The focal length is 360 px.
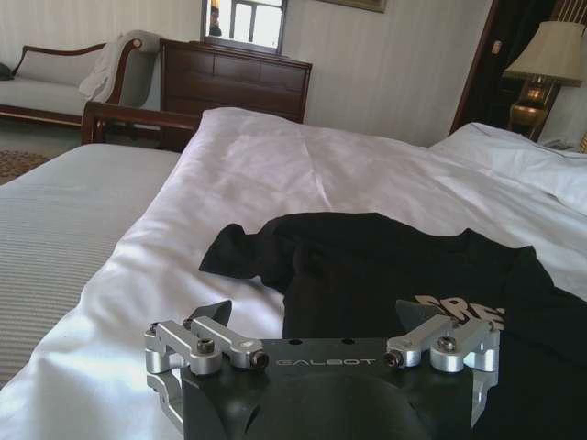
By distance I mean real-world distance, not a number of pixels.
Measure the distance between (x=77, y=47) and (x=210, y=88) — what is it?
1256 millimetres

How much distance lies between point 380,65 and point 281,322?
3464mm

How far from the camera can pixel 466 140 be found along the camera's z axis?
151.8 centimetres

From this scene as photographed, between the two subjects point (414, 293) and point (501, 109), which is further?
point (501, 109)

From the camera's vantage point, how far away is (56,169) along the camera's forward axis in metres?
1.10

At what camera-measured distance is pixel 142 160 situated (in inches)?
50.97

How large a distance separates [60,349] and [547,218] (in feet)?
3.14

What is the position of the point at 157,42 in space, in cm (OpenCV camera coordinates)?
(-101.7, -133.9, 263.6)

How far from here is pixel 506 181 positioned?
1.15m

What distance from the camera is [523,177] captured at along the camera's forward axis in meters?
1.18

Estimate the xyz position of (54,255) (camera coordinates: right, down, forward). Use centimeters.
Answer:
(-46.4, 5.8, 69.1)

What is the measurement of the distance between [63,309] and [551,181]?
4.144 ft

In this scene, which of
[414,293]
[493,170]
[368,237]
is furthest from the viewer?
[493,170]

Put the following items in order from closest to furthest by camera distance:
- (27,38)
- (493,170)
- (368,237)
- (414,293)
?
(414,293)
(368,237)
(493,170)
(27,38)

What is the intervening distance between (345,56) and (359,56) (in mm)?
136

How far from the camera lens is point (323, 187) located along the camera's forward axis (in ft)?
2.45

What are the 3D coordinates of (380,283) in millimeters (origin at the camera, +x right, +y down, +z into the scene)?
(102, 71, 440)

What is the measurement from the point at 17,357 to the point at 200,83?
2691 millimetres

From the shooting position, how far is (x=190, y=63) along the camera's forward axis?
9.017ft

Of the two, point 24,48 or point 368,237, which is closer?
point 368,237

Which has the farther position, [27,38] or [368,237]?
[27,38]

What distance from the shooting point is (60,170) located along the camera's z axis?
1.09 m

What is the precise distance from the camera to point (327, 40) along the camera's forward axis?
3.20m
